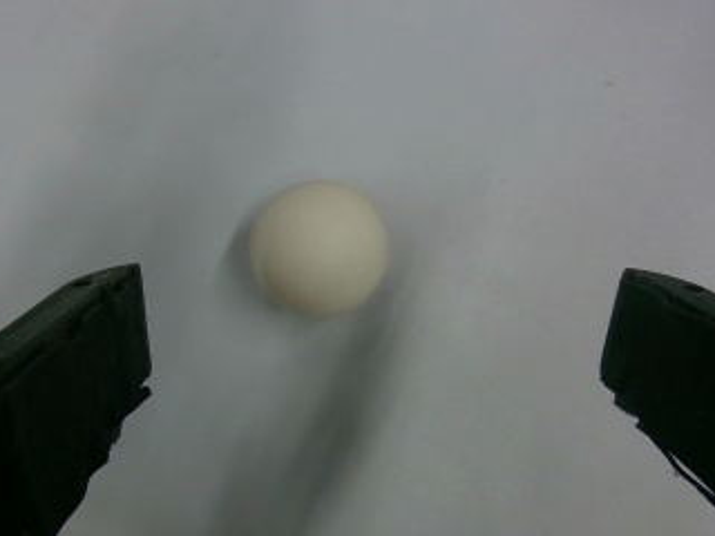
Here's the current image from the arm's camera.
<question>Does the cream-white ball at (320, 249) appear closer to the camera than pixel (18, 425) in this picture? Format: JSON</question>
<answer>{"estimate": false}</answer>
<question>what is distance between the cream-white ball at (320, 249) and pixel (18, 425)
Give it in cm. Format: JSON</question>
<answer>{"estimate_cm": 7.7}</answer>
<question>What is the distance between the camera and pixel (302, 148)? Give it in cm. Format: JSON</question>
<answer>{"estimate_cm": 16.4}</answer>
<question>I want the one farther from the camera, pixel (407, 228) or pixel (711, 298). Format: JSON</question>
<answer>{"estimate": "pixel (407, 228)"}</answer>
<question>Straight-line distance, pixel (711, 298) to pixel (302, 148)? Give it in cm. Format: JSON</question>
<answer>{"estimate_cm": 12.2}</answer>
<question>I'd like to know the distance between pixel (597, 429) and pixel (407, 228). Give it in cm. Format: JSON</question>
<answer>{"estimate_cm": 9.1}</answer>
